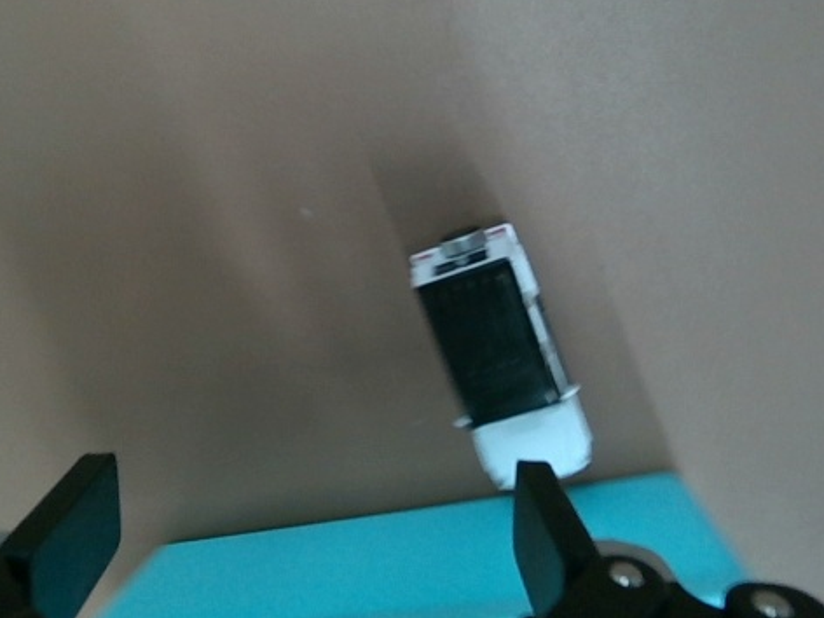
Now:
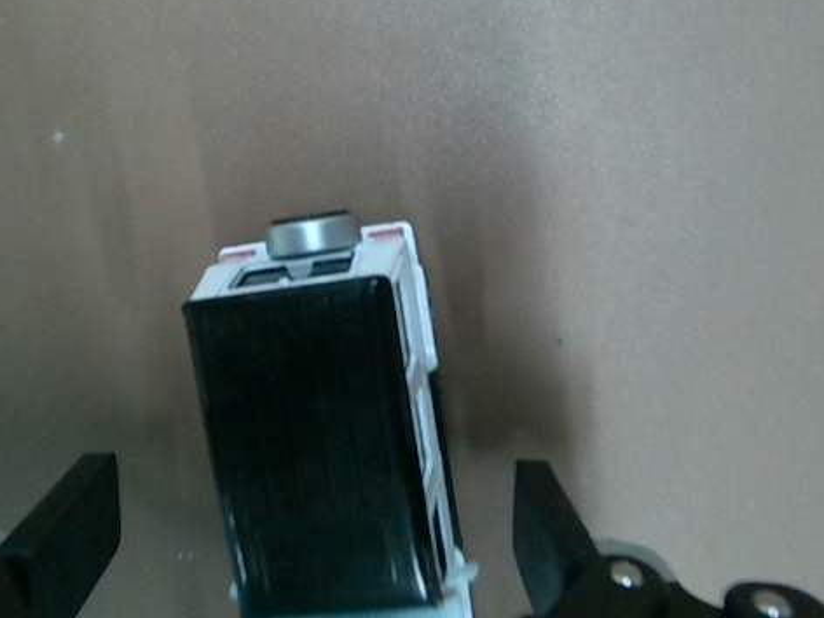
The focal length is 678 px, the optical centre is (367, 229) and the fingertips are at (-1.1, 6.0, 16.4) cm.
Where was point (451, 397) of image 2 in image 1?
[548, 305]
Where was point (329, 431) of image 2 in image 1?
[496, 328]
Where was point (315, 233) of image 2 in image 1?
[465, 242]
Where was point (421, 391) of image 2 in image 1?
[533, 306]
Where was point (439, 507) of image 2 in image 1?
[553, 360]
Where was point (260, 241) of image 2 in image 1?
[434, 247]
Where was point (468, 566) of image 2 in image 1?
[575, 385]
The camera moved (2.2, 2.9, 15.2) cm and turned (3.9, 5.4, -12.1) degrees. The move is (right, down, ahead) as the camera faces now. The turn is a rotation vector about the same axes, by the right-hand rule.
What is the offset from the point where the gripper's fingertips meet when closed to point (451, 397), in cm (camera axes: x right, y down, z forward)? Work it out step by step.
Match in image 1: (548, 305)
Lens distortion: small
Corrected for the turn = (548, 305) rotated by (-3.9, -5.4, 12.1) degrees = (459, 379)
Disparity in y = 379 − 397 = -18 px
Pixels from centre = 379 − 229 = 150 px
Depth = (focal length × move down − pixels from centre × move ahead) ÷ disparity = (678 × 2.9 − 150 × 15.2) ÷ (-18) = (1966.2 − 2280) ÷ (-18) = -313.8 ÷ (-18) = 17.4 cm
Right of the camera = (x − centre x) × depth ÷ focal length = (451 − 367) × 17.4 ÷ 678 = 2.2 cm
Down from the camera = (y − centre y) × depth ÷ focal length = (397 − 229) × 17.4 ÷ 678 = 4.3 cm
From the fingertips = (right, down, depth) − fingertips = (2.2, 4.3, 17.4) − (-1.1, 6.0, 16.4) = (3.3, -1.7, 1.0) cm
Between the fingers? maybe
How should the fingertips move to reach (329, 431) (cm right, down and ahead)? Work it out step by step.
Match in image 1: (496, 328)
Lens distortion: small
Corrected for the turn = (496, 328) rotated by (-3.9, -5.4, 12.1) degrees = (404, 392)
Disparity in x = 404 − 329 = 75 px
Pixels from centre = 404 − 367 = 37 px
Depth = (focal length × move right − pixels from centre × move ahead) ÷ disparity = (678 × 2.2 − 37 × 15.2) ÷ 75 = (1491.6 − 562.4) ÷ 75 = 929.2 ÷ 75 = 12.4 cm
Right of the camera = (x − centre x) × depth ÷ focal length = (329 − 367) × 12.4 ÷ 678 = -0.7 cm
Down from the camera = (y − centre y) × depth ÷ focal length = (431 − 229) × 12.4 ÷ 678 = 3.7 cm
From the fingertips = (right, down, depth) − fingertips = (-0.7, 3.7, 12.4) − (-1.1, 6.0, 16.4) = (0.4, -2.3, -4.0) cm
Between the fingers? no
